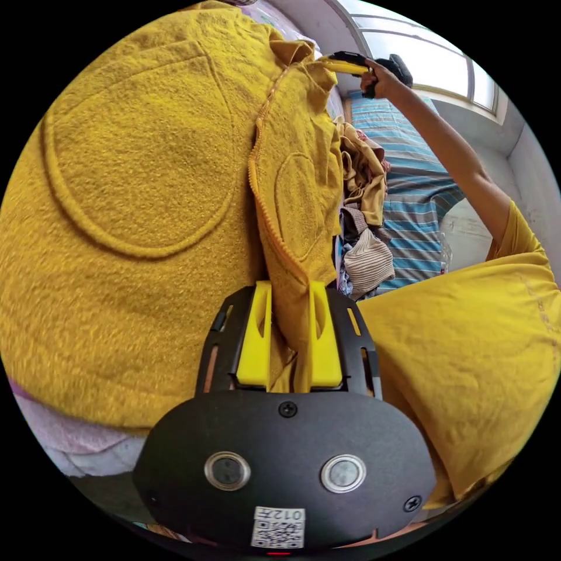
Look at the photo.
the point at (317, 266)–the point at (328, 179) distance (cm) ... 24.1
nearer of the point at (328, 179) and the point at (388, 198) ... point at (328, 179)
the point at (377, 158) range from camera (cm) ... 69.5
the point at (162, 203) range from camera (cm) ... 9.0
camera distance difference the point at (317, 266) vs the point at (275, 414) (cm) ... 31.2
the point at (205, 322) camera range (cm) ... 13.3
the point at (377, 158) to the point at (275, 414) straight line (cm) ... 116.0
